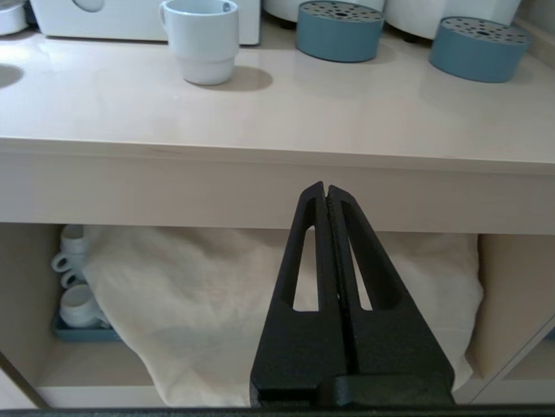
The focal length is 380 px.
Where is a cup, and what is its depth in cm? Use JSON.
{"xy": [199, 21], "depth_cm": 36.4}
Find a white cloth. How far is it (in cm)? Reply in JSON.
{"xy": [181, 280], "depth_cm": 62.7}
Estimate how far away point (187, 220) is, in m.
0.388
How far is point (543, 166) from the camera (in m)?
0.360
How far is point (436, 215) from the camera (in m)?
0.400
